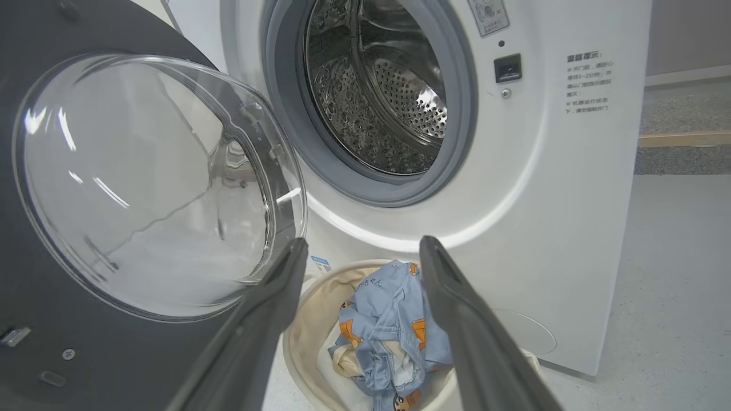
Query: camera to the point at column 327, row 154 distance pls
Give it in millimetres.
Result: 526 millimetres or so.
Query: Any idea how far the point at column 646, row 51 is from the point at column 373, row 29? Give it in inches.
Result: 23.8 inches or so.
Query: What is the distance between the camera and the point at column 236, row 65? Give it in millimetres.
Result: Its depth is about 463 millimetres.
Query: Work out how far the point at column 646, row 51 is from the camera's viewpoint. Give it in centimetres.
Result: It's 18.5 centimetres away.
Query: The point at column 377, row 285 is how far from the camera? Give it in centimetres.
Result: Roughly 44.2 centimetres from the viewpoint.
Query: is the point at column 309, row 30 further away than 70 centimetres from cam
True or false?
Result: false
